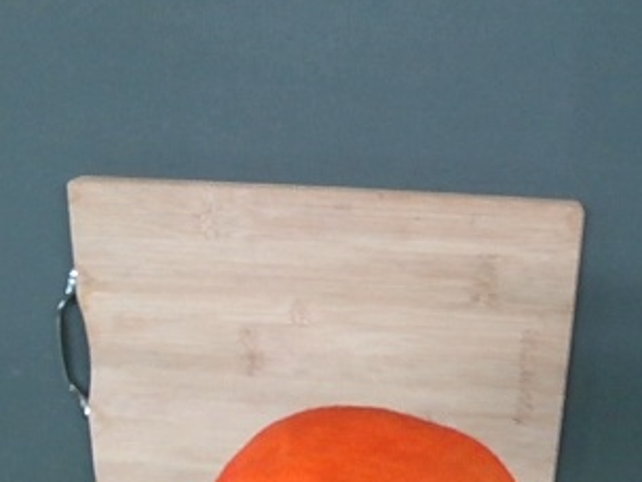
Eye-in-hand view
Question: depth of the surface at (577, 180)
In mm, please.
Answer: around 512 millimeters

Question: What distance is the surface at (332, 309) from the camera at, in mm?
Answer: around 543 millimeters

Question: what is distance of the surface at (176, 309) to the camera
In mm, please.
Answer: around 561 millimeters

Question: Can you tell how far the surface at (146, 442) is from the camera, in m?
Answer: around 0.590 meters

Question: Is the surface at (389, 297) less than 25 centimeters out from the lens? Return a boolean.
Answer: false

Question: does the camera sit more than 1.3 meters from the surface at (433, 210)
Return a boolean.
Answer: false

